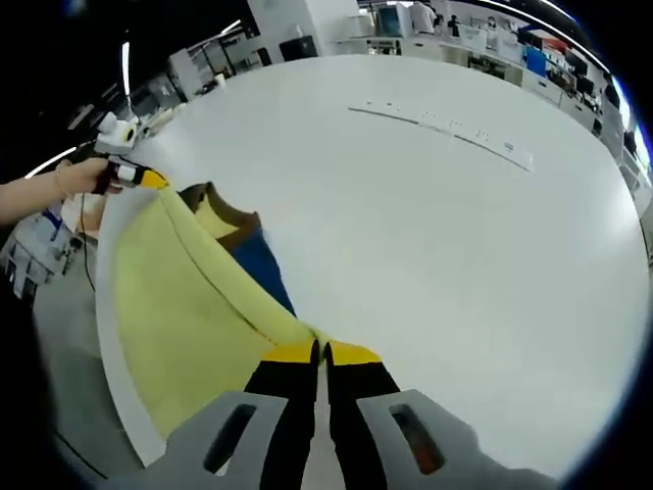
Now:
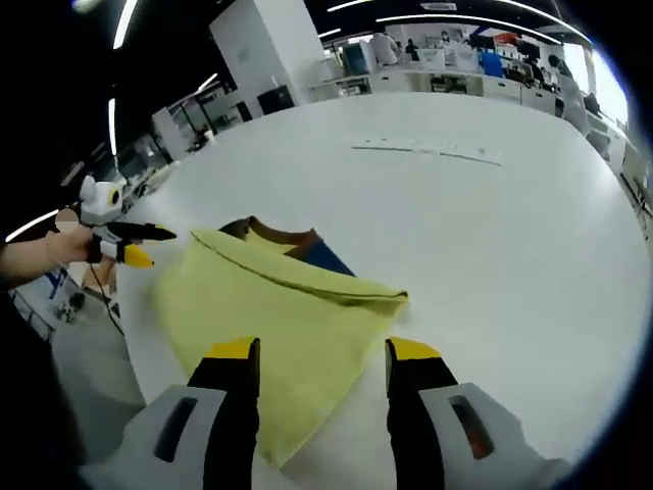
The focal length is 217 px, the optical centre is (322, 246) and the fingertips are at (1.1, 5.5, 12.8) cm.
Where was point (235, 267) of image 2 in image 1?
[178, 244]
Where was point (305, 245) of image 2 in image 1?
[245, 230]
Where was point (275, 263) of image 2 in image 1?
[207, 250]
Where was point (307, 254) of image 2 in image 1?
[242, 244]
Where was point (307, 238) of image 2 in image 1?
[248, 222]
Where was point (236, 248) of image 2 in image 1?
[182, 220]
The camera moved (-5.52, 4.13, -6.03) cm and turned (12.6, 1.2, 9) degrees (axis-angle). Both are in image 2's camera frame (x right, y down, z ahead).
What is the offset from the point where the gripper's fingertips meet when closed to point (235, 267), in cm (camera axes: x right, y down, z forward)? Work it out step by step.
In image 1: (178, 244)
Lens distortion: too large to triangulate
Depth ≈ 26.5 cm
Right of the camera ≈ -11.3 cm
Down from the camera ≈ 2.8 cm
From the fingertips = (right, down, depth) - fingertips = (-11.3, 2.8, 26.5) - (1.1, 5.5, 12.8) = (-12.4, -2.7, 13.7) cm
Would closing now pinch that exact spot? no
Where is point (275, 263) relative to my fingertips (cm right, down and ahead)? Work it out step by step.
In image 1: (207, 250)
Lens distortion: too large to triangulate
Depth ≈ 23.5 cm
Right of the camera = (x - centre x) * depth / focal length = (275 - 322) * 23.5 / 217 = -5.1 cm
Down from the camera = (y - centre y) * depth / focal length = (263 - 246) * 23.5 / 217 = 1.8 cm
From the fingertips = (right, down, depth) - fingertips = (-5.1, 1.8, 23.5) - (1.1, 5.5, 12.8) = (-6.2, -3.7, 10.7) cm
Would closing now pinch that exact spot? no
